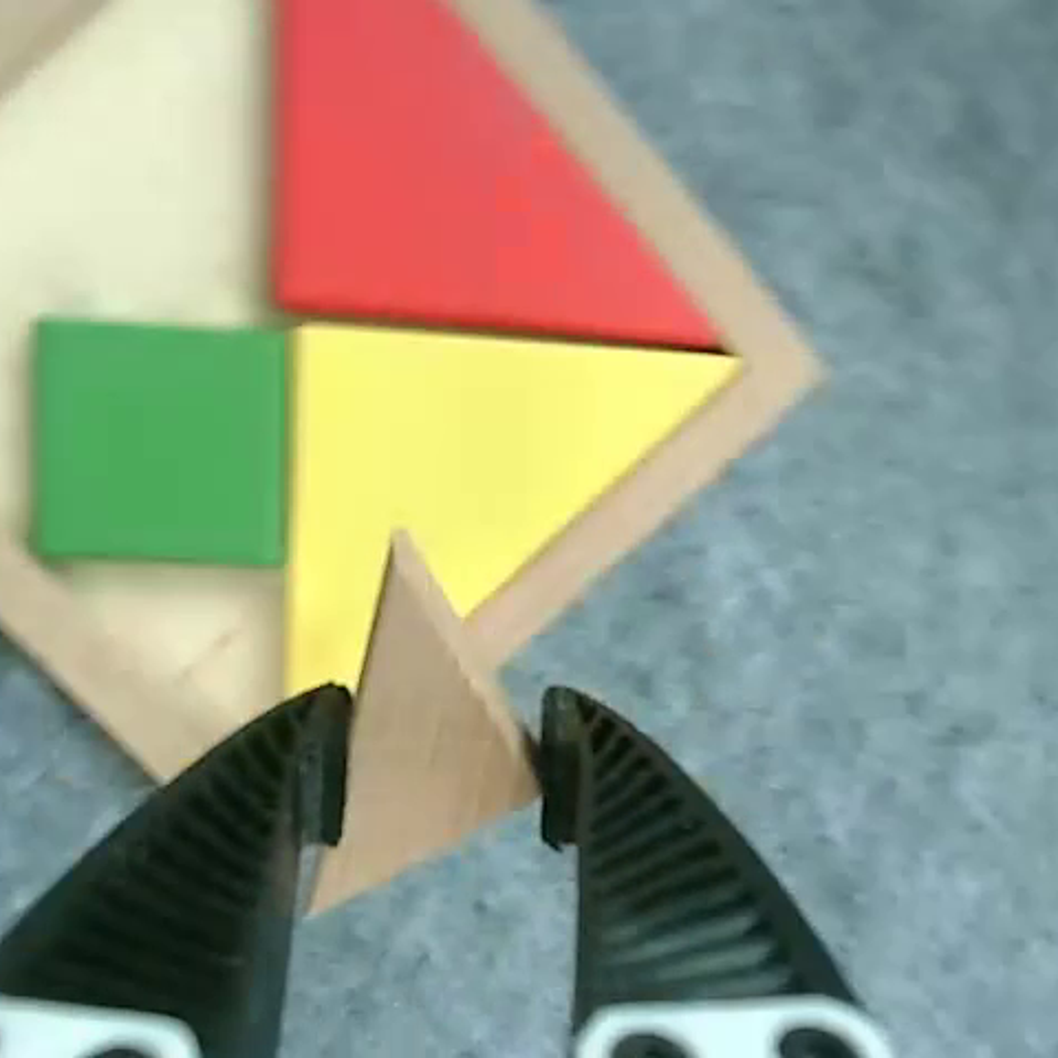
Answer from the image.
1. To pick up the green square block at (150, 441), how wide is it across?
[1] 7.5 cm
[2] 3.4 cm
[2]
